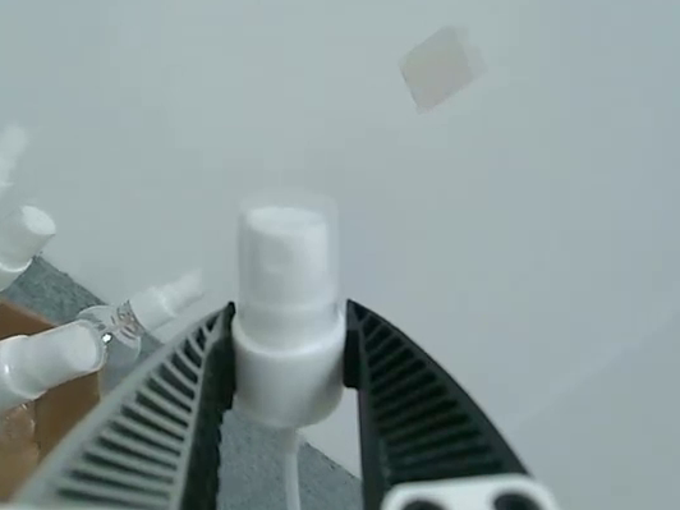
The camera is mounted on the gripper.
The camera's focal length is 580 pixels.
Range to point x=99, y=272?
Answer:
49.2 cm
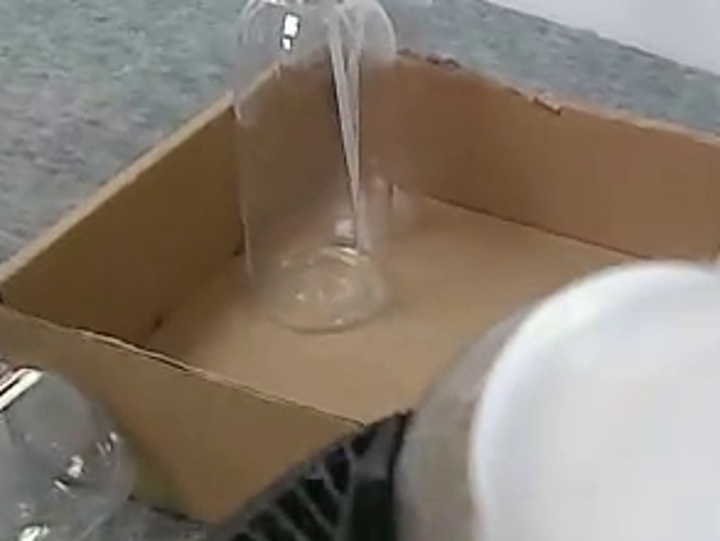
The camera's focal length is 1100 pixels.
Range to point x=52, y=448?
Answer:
28.2 cm
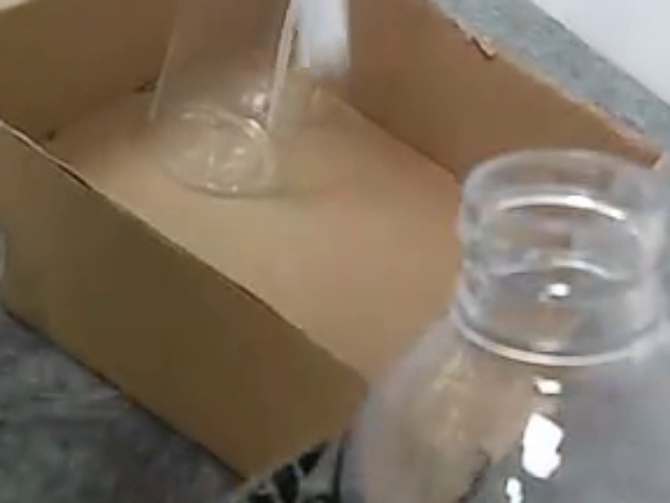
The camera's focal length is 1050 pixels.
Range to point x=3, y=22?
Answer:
26.4 cm
